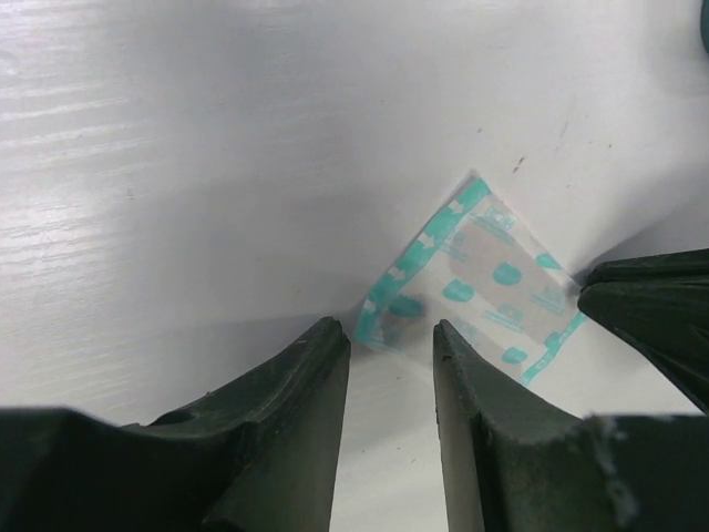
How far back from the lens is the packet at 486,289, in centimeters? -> 16.5 cm
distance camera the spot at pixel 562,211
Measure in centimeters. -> 16.1 cm
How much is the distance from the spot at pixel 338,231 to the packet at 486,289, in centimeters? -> 6.0 cm
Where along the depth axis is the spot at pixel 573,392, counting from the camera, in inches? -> 8.1 in
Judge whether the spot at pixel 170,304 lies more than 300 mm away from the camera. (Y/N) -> N
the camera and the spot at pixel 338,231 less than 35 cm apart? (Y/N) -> Y
